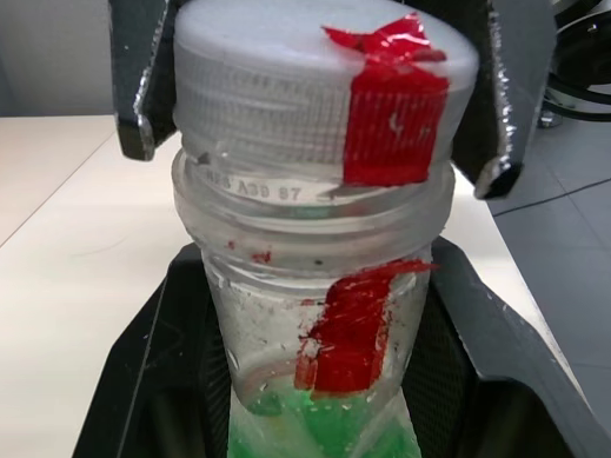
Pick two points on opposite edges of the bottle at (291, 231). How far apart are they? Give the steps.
Physical span ~ 3.2 cm
Opposite edges: (189, 231), (439, 233)
Span in the image = sqrt((439 - 189)**2 + (233 - 231)**2) = 250 px
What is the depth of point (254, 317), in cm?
6.0
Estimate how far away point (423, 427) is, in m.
0.07
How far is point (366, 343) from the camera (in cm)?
6.0
